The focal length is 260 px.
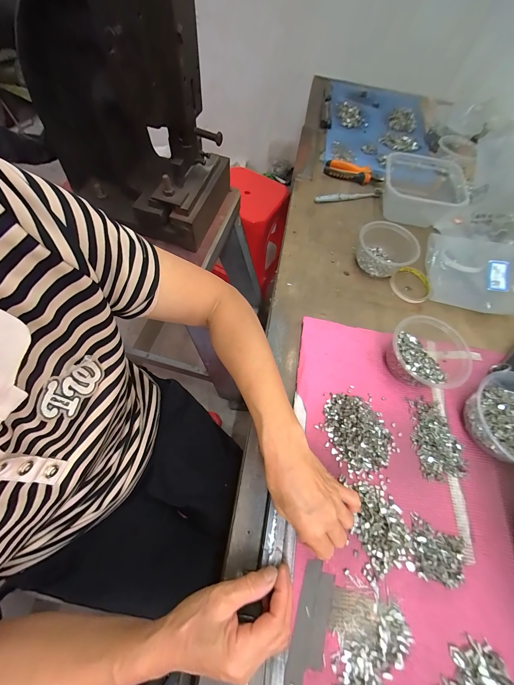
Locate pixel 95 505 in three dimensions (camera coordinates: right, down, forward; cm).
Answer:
(-22.5, 22.6, 35.8)

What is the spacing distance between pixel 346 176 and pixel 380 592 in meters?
0.792

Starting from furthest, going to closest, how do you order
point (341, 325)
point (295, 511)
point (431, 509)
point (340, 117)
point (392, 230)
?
point (340, 117), point (392, 230), point (341, 325), point (431, 509), point (295, 511)

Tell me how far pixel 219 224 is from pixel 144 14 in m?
0.332

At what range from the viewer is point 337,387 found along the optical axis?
405mm

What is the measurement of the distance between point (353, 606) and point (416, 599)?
75 mm

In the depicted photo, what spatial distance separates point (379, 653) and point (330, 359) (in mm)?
336

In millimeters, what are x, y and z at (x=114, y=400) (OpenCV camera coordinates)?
(-159, 65, 288)

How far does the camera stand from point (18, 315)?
184 mm

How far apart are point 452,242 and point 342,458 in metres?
0.508

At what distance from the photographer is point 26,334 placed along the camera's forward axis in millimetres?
186

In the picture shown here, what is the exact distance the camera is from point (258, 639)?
0.750 ft

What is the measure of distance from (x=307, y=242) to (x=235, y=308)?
31.2 cm

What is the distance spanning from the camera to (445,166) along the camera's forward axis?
0.614 metres

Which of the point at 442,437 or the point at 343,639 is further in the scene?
the point at 442,437

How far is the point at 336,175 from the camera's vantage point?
65.0 centimetres

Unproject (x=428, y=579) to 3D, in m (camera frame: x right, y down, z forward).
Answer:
(0.202, 0.279, 0.303)

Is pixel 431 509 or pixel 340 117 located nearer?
pixel 431 509

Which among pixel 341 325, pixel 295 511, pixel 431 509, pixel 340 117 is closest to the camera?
pixel 295 511

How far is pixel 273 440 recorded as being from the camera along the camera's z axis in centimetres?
27.7

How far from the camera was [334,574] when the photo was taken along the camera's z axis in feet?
0.987

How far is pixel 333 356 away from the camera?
0.429m

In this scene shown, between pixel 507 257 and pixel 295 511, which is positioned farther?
pixel 507 257
